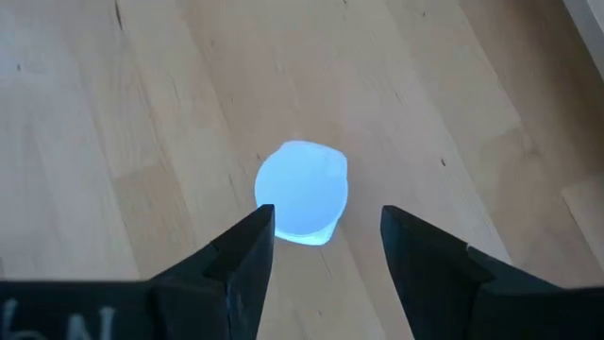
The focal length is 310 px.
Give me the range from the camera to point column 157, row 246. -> approx. 21.3 cm
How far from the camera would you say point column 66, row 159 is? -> approx. 22.8 cm
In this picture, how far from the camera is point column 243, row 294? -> approx. 6.5 cm
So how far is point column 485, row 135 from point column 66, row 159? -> approx. 30.3 cm
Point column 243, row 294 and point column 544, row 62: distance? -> approx. 24.5 cm
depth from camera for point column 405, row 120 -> approx. 20.8 cm
